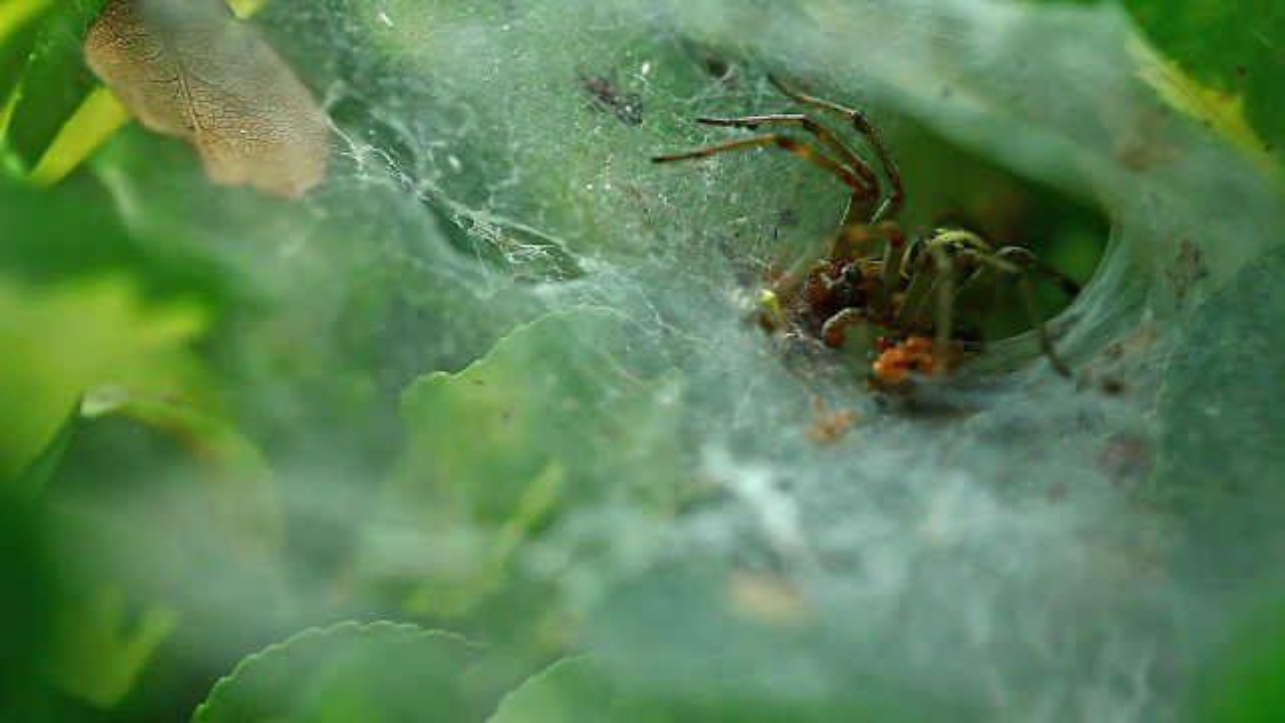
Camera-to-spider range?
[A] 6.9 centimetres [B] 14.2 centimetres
B
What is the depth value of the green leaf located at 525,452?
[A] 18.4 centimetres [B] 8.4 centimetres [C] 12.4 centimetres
C
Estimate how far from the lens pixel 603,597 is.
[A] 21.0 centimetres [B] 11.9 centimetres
B
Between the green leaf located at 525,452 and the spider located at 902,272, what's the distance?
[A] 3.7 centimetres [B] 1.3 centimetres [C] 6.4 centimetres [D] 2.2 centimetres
A
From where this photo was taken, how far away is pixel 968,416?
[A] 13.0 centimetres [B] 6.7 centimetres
A
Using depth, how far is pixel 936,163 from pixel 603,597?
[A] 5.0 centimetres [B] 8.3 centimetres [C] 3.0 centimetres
A
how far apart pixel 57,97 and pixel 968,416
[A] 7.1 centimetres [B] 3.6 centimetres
A
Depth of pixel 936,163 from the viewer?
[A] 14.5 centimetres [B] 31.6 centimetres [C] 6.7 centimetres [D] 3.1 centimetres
A
